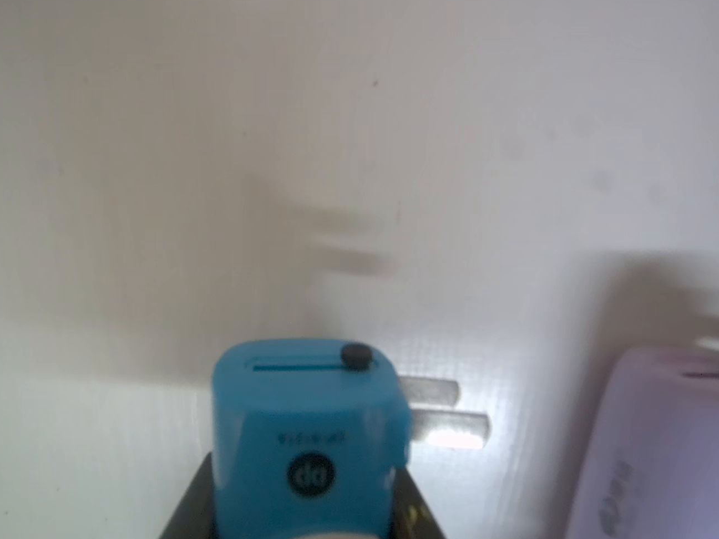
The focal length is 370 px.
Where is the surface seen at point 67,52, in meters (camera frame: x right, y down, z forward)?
(-0.071, -0.050, 0.080)

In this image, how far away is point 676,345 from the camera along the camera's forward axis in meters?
0.115

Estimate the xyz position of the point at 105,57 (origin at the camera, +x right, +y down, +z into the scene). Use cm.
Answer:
(-6.2, -4.9, 8.1)

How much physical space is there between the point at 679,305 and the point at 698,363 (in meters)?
0.015

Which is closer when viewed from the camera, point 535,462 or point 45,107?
point 45,107

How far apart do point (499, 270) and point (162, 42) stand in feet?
0.331

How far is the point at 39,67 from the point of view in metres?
0.080

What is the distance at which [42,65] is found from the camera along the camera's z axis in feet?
0.261

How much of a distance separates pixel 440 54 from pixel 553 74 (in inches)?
1.07

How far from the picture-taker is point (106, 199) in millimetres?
89

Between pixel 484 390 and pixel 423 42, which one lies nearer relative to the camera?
pixel 423 42

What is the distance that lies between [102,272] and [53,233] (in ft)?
0.052

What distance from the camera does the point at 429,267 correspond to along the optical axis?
104 millimetres

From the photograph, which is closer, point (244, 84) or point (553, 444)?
point (244, 84)

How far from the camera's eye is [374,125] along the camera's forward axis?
0.092 m

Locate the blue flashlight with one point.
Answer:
(302,420)

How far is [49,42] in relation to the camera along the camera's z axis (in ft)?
0.259

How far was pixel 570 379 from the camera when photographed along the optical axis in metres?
0.117
